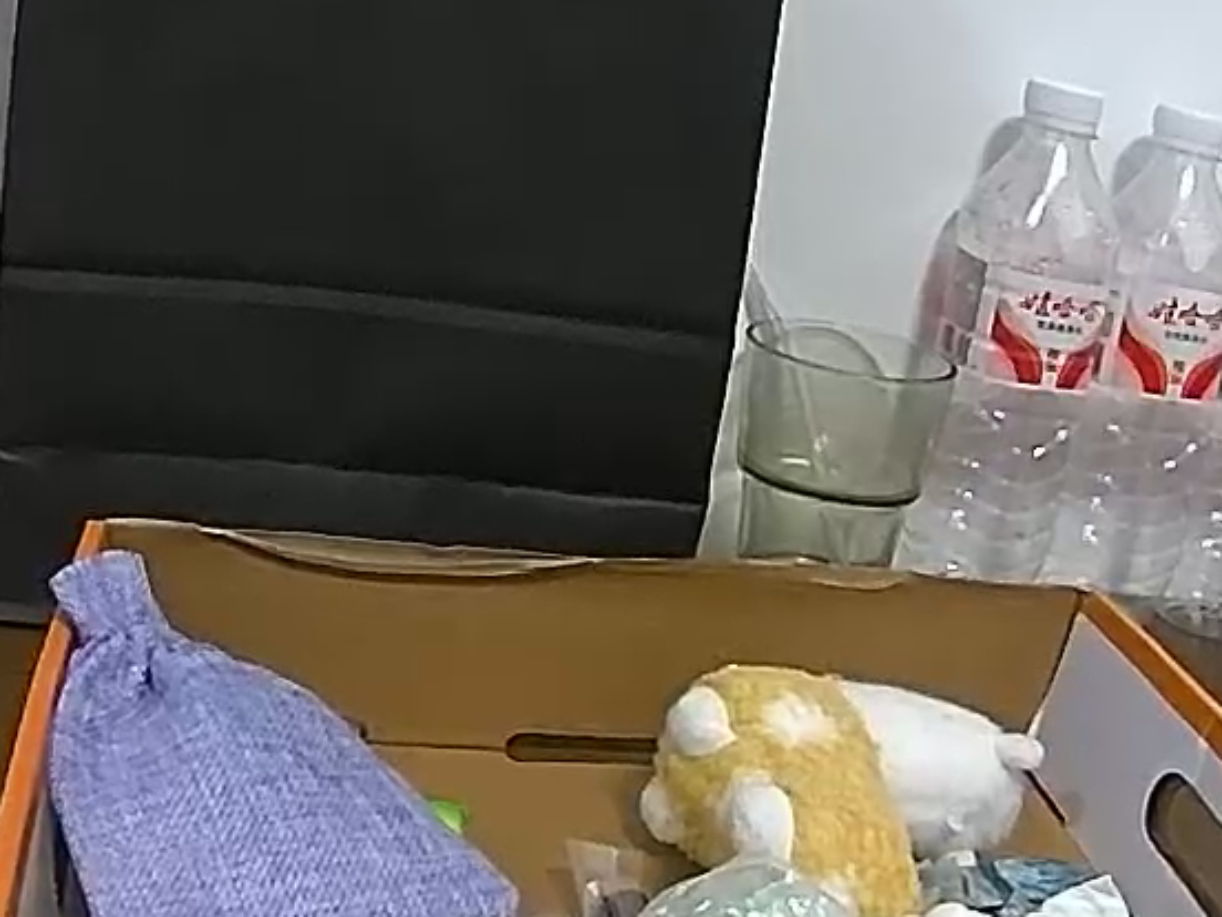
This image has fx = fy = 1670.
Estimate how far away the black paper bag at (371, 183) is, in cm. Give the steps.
Actual size ≈ 25.1 cm
Endpoints: (5, 143), (753, 226)
Size in the image = √((753 - 5)² + (226 - 143)²) = 753 px
Depth = focal length · actual size / size in the image = 1670 · 25.1 / 753 = 55.7 cm
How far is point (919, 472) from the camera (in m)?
0.654
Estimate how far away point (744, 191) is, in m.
0.535
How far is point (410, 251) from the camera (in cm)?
54.6
